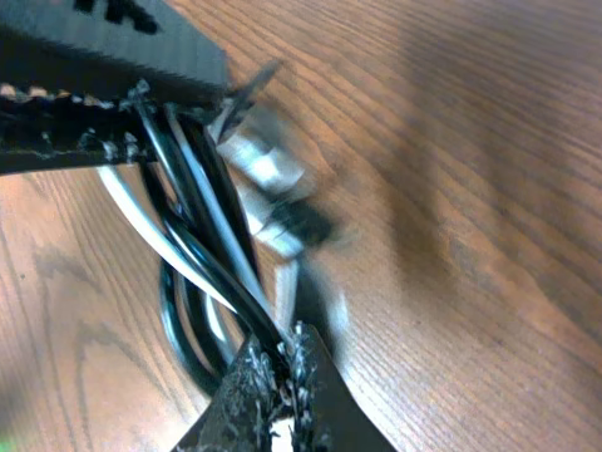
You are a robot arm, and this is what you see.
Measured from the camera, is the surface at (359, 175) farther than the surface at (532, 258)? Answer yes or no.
yes
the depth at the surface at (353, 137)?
approximately 27.7 centimeters
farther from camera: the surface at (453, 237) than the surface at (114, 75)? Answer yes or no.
yes
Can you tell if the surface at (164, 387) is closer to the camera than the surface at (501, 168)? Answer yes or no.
no
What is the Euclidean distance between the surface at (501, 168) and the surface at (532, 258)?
approximately 5.2 centimeters
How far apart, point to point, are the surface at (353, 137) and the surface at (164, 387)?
approximately 21.2 centimeters
